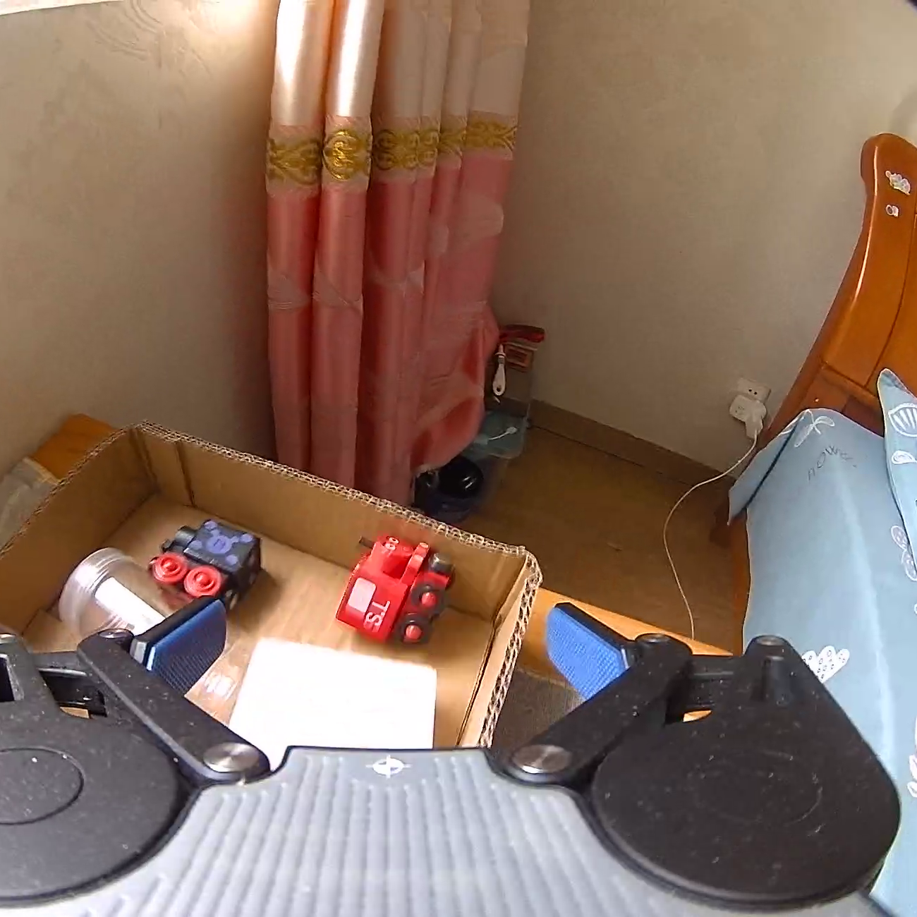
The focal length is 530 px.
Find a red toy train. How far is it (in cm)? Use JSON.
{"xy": [396, 590], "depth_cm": 25.0}
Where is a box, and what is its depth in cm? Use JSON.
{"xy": [149, 482], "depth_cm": 32.7}
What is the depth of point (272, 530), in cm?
31.1
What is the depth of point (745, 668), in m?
0.073
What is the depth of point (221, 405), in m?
0.651
